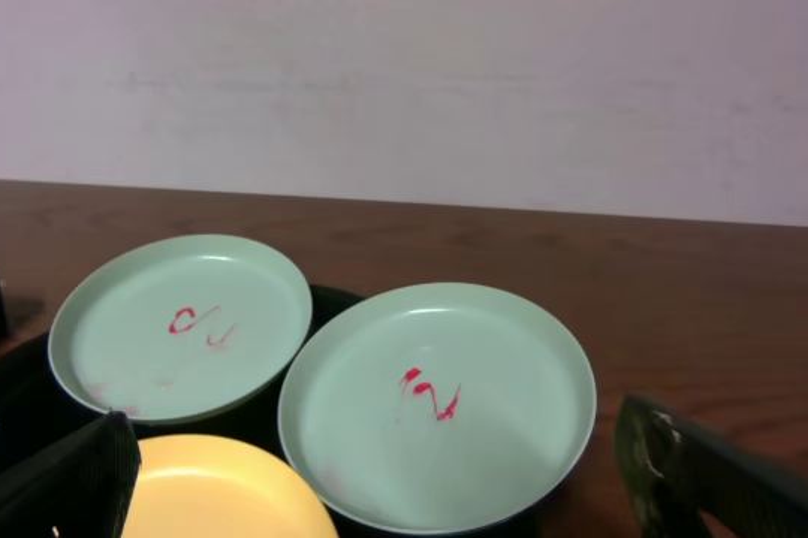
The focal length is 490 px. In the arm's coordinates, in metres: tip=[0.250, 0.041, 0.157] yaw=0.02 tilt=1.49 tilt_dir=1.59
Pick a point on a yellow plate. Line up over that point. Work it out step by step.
Yellow plate: at (217, 487)
Spot straight below the gripper: below the image
Error right in the image ≈ -0.081 m
Error up in the image ≈ 0.106 m
Image right, in the arm's axes = (cos(yaw), sin(yaw)) = (cos(0.02), sin(0.02)) = (1.000, 0.020)
Image up, in the arm's axes = (-sin(yaw), cos(yaw)) = (-0.020, 1.000)
Move = error right * image right + error up * image up = -0.081 * (1.000, 0.020) + 0.106 * (-0.020, 1.000) = (-0.083, 0.104) m
Target = tip + move = (0.250, 0.041) + (-0.083, 0.104) = (0.167, 0.145) m
Length of the move = sqrt((-0.083)^2 + 0.104^2) = 0.133 m
Lined up before the move (within 0.02 m)? 0.133 >= 0.02, so no
